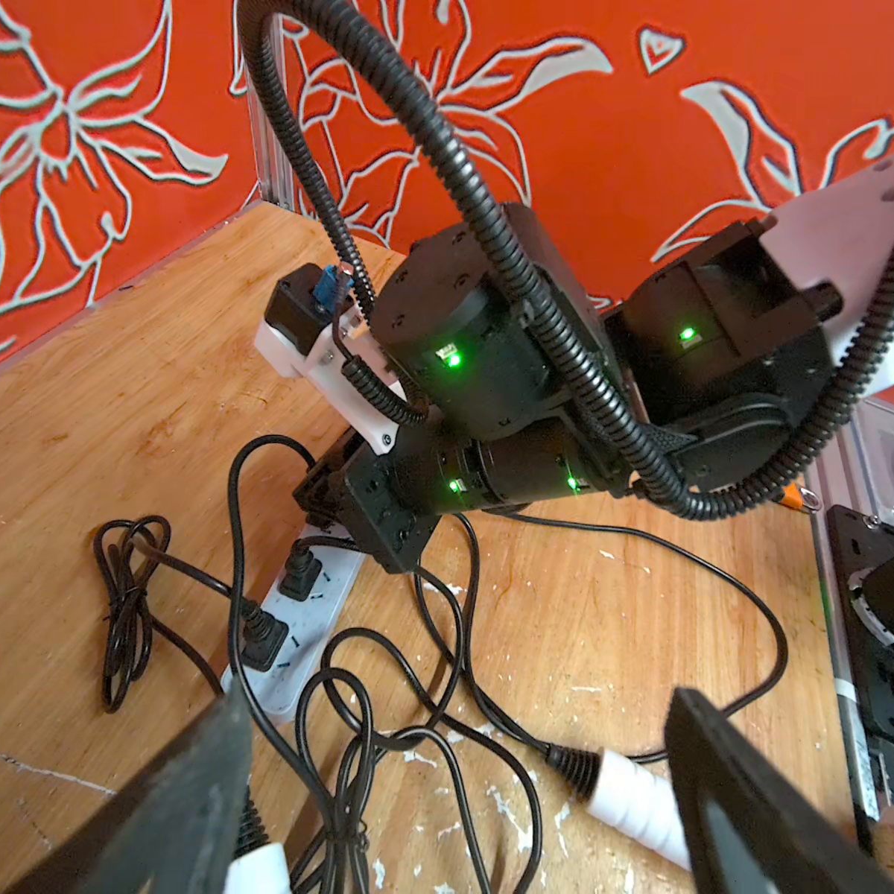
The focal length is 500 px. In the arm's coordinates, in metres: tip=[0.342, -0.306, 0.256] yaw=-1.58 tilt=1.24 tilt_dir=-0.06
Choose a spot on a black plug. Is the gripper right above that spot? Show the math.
Black plug: at (305, 566)
Spot straight below the gripper: (394, 863)
Offset right in the image ≈ -0.069 m
Offset up in the image ≈ 0.131 m
Image right, in the arm's axes = (cos(yaw), sin(yaw)) = (cos(-1.58), sin(-1.58)) = (-0.009, -1.000)
Image up, in the arm's axes = (-sin(yaw), cos(yaw)) = (1.000, -0.009)
Move = offset right · image right + offset up · image up = -0.069 · (-0.009, -1.000) + 0.131 · (1.000, -0.009) = (0.132, 0.068) m
Goal = tip + move = (0.342, -0.306) + (0.132, 0.068) = (0.474, -0.238) m
Length of the move = √(0.132² + 0.068²) = 0.148 m
Lined up (within 0.02 m)? 0.148 ≥ 0.02, so no
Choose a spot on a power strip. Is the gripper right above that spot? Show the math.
Power strip: at (309, 616)
Spot straight below the gripper: (394, 863)
Offset right in the image ≈ -0.063 m
Offset up in the image ≈ 0.110 m
Image right, in the arm's axes = (cos(yaw), sin(yaw)) = (cos(-1.58), sin(-1.58)) = (-0.009, -1.000)
Image up, in the arm's axes = (-sin(yaw), cos(yaw)) = (1.000, -0.009)
Move = offset right · image right + offset up · image up = -0.063 · (-0.009, -1.000) + 0.110 · (1.000, -0.009) = (0.111, 0.062) m
Goal = tip + move = (0.342, -0.306) + (0.111, 0.062) = (0.453, -0.244) m
Length of the move = √(0.111² + 0.062²) = 0.127 m
Lined up (within 0.02 m)? 0.127 ≥ 0.02, so no
